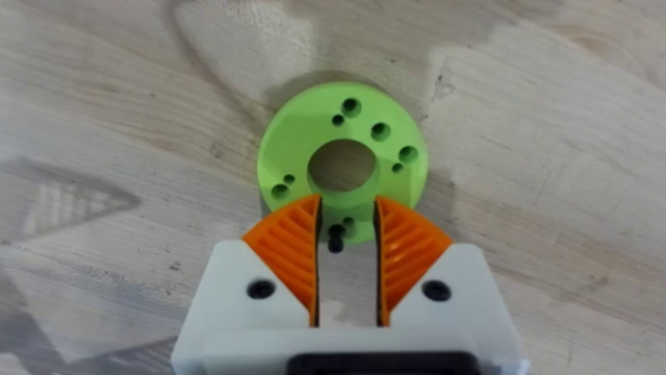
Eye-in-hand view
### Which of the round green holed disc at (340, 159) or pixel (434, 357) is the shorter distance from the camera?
pixel (434, 357)

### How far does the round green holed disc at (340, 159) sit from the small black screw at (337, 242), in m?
0.047 m

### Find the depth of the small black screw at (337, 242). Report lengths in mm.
213 mm

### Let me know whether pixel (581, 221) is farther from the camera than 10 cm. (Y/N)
Y

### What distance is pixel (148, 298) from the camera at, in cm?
24.6 cm

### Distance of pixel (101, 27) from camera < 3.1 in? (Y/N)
N

